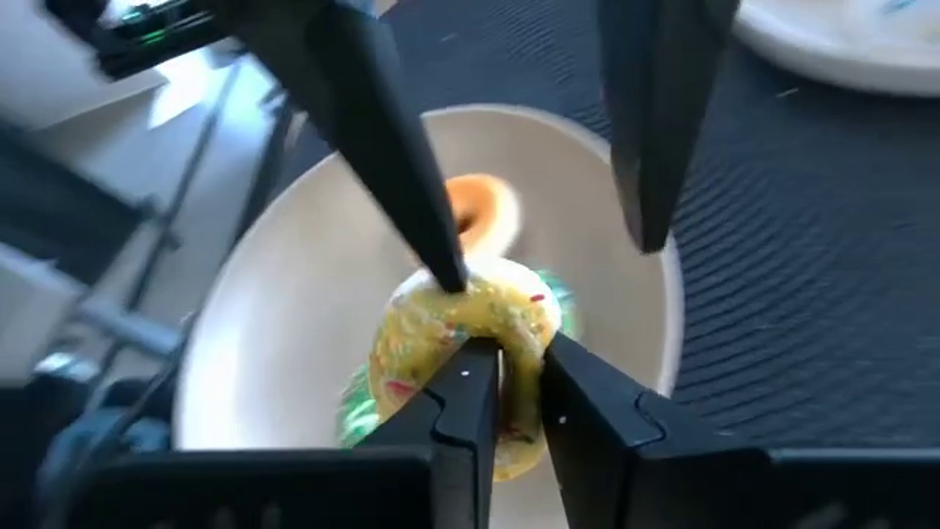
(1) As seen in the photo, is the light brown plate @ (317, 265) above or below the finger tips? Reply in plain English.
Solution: In the photo, the light brown plate @ (317, 265) is above the finger tips.
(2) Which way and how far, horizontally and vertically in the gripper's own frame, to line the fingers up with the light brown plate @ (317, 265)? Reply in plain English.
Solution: Move the gripper 3.3 in left and 0.8 in down.
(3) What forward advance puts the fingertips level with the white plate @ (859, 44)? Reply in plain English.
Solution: Something like 3.7 in.
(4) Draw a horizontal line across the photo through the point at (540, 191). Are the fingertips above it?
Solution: No.
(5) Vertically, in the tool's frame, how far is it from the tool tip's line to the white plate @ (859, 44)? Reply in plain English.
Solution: Estimate: 2.8 in up.
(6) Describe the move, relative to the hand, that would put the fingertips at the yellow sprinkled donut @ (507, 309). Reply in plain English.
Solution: 0.2 in left, 0.5 in up and 0.3 in back.
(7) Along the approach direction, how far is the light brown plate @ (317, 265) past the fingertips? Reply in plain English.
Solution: It's 4.3 in.
